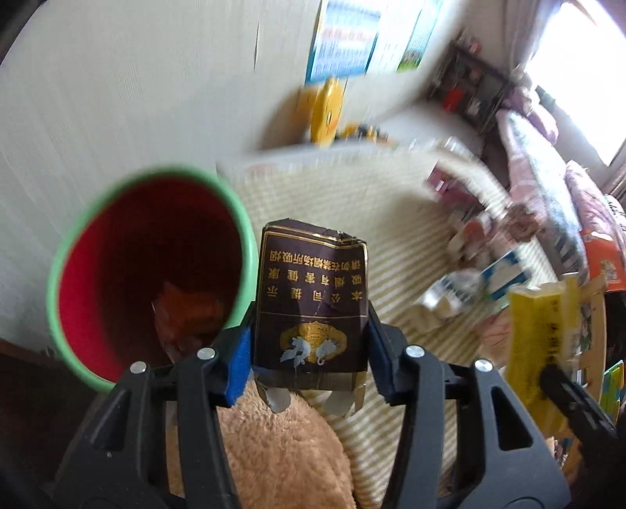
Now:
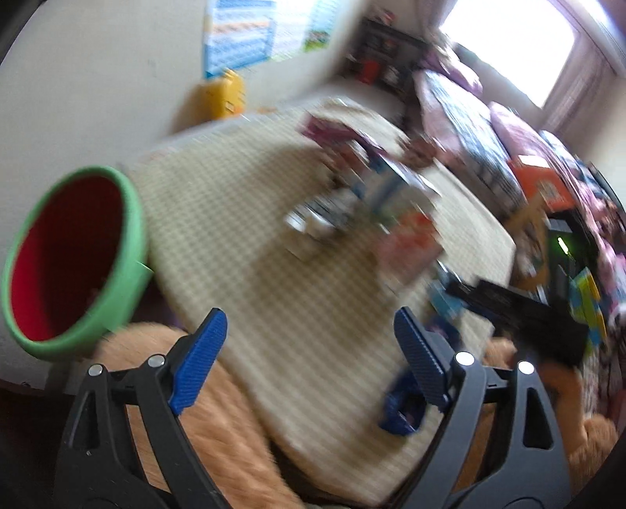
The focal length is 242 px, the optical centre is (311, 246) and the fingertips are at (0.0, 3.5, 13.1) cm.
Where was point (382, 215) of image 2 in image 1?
[497, 300]
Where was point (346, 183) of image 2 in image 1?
[471, 260]
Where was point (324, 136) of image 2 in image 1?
[451, 197]
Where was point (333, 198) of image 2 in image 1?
[462, 278]
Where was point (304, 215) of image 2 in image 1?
[437, 292]
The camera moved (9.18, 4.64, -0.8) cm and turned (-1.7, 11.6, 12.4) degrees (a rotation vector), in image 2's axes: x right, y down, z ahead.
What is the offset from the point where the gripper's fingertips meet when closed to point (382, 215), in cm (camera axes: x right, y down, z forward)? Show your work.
Same point in image 1: (497, 300)
Lens distortion: too large to triangulate
Estimated depth ≈ 25.1 cm
Right of the camera ≈ 7.6 cm
Down from the camera ≈ -3.3 cm
Offset = (right, down, depth) - fingertips = (7.6, -3.3, 25.1) - (0.0, 3.5, 13.1) = (7.6, -6.8, 12.0) cm
Is that point where the fingertips would close? no
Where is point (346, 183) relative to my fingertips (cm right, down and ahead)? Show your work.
Same point in image 1: (471, 260)
Lens distortion: too large to triangulate
Estimated depth ≈ 27.3 cm
Right of the camera ≈ 4.1 cm
Down from the camera ≈ -7.3 cm
Offset = (right, down, depth) - fingertips = (4.1, -7.3, 27.3) - (0.0, 3.5, 13.1) = (4.1, -10.8, 14.2) cm
Is that point where the fingertips would close? no
